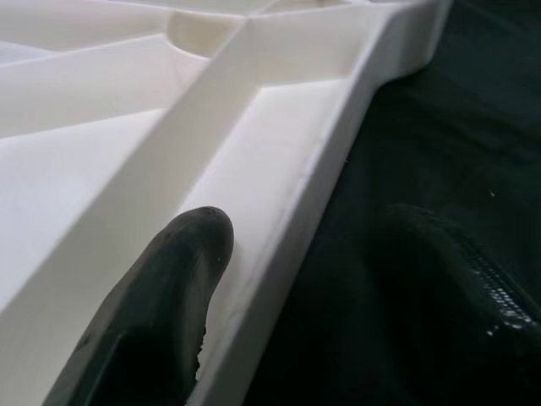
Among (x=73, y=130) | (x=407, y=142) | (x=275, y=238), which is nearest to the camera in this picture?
(x=275, y=238)

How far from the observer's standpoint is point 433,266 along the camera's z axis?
0.070 metres

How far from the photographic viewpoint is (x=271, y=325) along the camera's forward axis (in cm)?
9.3

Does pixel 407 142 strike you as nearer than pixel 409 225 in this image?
No

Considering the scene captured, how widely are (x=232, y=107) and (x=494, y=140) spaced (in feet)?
0.364

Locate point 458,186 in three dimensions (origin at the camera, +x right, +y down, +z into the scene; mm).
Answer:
(65, -6, 119)

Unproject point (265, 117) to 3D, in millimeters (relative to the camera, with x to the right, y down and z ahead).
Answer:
(-4, -41, 164)

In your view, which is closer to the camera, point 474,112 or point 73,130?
point 474,112

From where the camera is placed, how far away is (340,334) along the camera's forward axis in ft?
0.306

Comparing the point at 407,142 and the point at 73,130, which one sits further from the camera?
the point at 73,130

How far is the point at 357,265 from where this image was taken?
0.344 feet

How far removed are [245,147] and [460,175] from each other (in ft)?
0.284

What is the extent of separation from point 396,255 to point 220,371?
49 millimetres

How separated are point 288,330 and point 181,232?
4.1cm

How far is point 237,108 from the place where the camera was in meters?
0.166

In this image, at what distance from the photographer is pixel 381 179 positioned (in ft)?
0.411

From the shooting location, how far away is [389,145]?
0.136m

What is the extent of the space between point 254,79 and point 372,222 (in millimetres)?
100

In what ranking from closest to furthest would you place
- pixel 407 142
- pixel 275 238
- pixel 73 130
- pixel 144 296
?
1. pixel 144 296
2. pixel 275 238
3. pixel 407 142
4. pixel 73 130

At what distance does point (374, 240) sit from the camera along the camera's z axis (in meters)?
0.090

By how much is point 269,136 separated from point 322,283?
78 mm

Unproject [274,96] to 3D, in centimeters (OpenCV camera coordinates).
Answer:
(0.1, -5.4, 17.3)

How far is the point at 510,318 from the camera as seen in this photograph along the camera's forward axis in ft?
0.184
